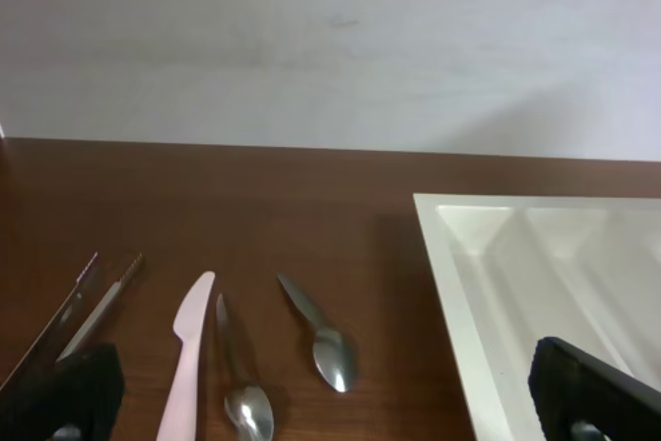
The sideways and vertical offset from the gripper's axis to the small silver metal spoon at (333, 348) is 2 mm right and 137 mm down.
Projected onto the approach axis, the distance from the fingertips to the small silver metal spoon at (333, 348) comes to 147 mm.
